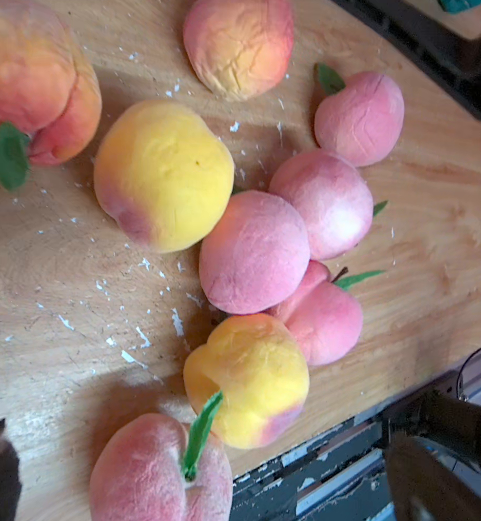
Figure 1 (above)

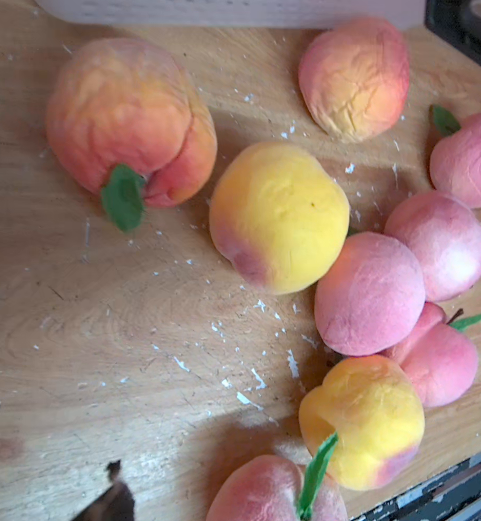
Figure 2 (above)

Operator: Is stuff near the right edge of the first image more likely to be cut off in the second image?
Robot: yes
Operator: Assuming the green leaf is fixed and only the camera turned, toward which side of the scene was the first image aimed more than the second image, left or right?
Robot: right
